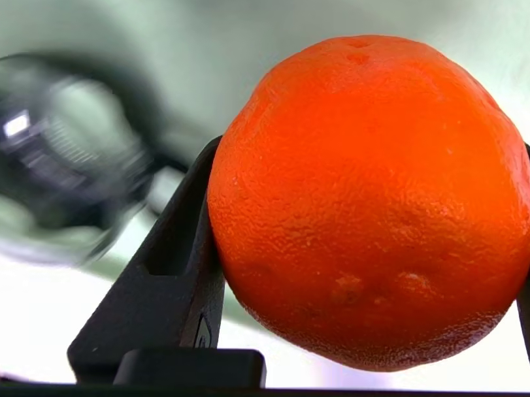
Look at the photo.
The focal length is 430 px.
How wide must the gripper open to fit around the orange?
0.065 metres
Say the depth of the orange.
0.072 metres
